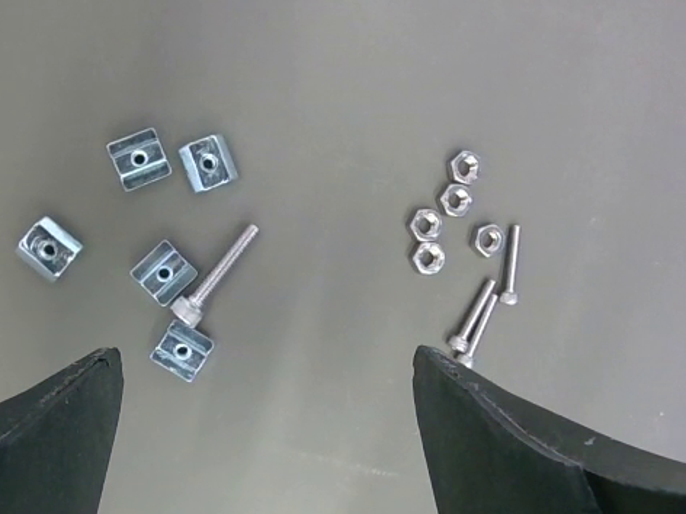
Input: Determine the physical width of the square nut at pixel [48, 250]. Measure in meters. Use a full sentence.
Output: For the square nut at pixel [48, 250], the width is 0.020 m.
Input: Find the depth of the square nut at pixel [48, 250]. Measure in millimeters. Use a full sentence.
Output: From where the picture was taken, the square nut at pixel [48, 250] is about 221 mm away.
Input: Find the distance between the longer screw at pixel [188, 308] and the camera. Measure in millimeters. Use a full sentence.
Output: The longer screw at pixel [188, 308] is at a depth of 225 mm.
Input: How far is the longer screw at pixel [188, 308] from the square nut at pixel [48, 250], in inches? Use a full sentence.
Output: The longer screw at pixel [188, 308] and the square nut at pixel [48, 250] sit about 2.3 in from each other.
